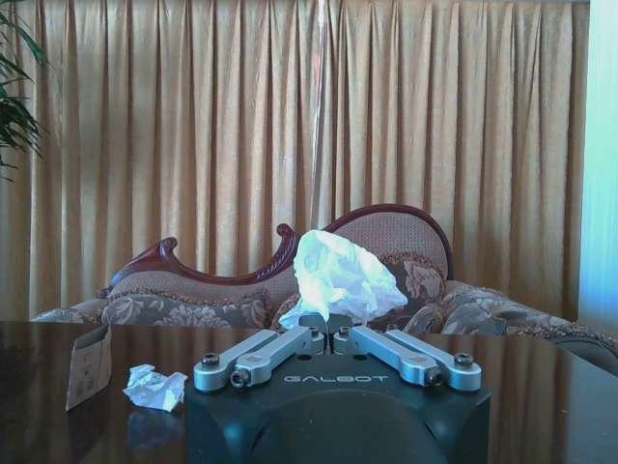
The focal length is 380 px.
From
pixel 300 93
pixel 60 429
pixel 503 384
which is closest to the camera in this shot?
pixel 60 429

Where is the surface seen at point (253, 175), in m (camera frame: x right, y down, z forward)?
(-0.315, -0.360, 2.308)

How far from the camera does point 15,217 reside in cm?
233.4

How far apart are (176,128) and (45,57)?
89.7cm

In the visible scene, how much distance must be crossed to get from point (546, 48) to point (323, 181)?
5.304 feet

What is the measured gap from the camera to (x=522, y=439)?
0.338 meters

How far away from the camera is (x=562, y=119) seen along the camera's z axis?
2.304 metres

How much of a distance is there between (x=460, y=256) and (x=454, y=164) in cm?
56.9

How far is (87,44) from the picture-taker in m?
2.301

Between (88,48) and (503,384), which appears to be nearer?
(503,384)

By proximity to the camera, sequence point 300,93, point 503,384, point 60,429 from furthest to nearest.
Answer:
1. point 300,93
2. point 503,384
3. point 60,429

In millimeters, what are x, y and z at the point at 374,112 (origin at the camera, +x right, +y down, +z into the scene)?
(426, -751, 2329)

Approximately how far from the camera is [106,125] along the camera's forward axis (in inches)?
91.19

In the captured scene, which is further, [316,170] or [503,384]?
[316,170]

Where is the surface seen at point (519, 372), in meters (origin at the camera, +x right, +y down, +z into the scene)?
(0.274, 0.177, 0.481)

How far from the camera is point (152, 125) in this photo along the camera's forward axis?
232.2 centimetres

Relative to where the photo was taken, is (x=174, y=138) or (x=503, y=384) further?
(x=174, y=138)

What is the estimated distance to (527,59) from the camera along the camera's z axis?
232.0cm

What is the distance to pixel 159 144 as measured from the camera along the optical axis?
7.647 ft

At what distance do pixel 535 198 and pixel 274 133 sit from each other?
5.473 ft

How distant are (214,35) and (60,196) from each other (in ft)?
4.520

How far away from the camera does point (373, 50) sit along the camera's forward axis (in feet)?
7.617

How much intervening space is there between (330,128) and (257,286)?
1.099 metres
